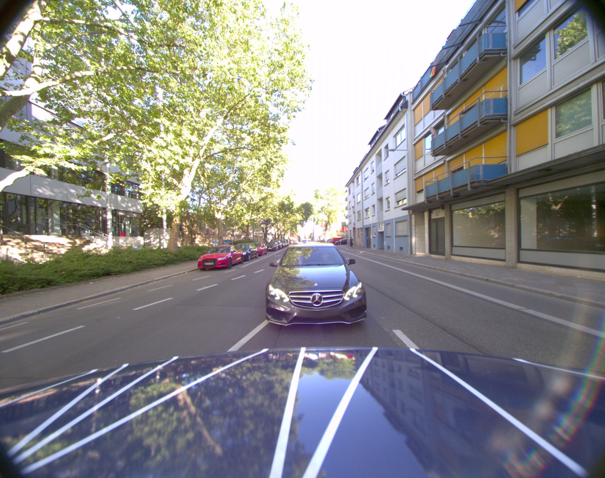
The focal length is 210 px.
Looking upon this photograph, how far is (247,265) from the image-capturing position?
47.9 ft

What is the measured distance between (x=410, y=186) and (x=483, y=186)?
865 cm

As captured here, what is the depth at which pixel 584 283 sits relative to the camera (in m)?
6.57

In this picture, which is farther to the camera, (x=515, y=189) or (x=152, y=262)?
(x=152, y=262)

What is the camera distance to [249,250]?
17.6 meters

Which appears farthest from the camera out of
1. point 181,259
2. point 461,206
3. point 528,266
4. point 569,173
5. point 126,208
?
point 126,208

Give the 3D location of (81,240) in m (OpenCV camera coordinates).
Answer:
(-16.89, -0.04, 16.15)

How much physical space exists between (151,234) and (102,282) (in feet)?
110

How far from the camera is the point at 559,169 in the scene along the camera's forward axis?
6514 millimetres

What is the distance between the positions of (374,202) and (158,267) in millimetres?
23629

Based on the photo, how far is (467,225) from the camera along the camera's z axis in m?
12.7

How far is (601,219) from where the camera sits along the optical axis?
49.1ft

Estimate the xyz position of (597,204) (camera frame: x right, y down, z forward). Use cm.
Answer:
(1746, -221, 1262)

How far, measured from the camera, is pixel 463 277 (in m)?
8.67

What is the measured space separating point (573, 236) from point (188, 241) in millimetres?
49800

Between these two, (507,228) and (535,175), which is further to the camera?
(507,228)

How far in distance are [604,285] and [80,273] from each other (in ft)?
58.5

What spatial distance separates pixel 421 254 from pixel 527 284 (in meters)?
9.95

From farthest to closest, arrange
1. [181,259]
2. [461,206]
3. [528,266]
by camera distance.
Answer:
[181,259], [461,206], [528,266]

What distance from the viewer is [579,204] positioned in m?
12.7

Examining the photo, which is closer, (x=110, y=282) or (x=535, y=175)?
(x=535, y=175)

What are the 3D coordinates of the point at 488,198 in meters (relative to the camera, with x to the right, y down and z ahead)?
(8.90, -2.07, 10.22)

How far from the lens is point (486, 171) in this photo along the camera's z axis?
355 inches
